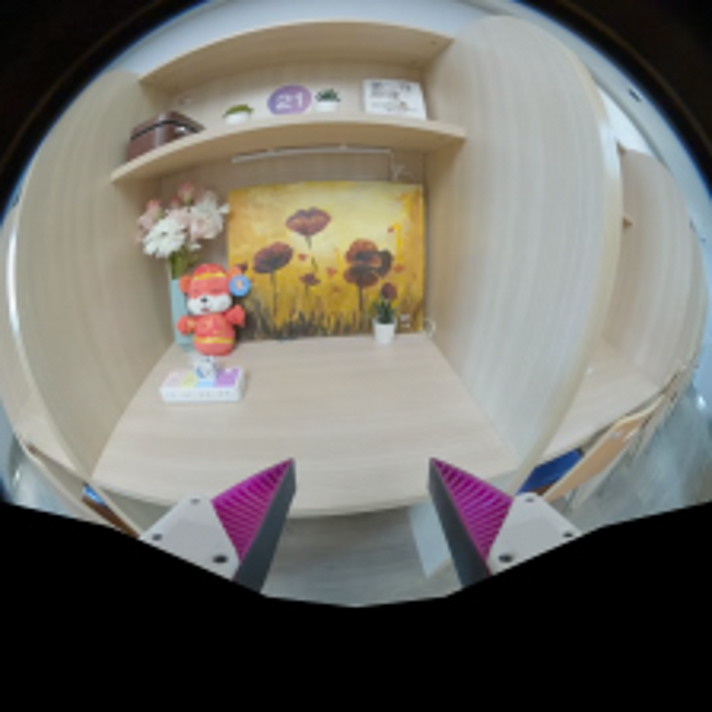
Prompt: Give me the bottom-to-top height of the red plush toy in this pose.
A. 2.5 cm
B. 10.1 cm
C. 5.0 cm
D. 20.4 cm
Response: D. 20.4 cm

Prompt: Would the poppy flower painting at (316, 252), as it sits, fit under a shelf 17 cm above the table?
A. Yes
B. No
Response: B. No

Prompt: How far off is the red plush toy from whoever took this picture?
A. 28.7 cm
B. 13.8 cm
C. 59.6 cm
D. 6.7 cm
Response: C. 59.6 cm

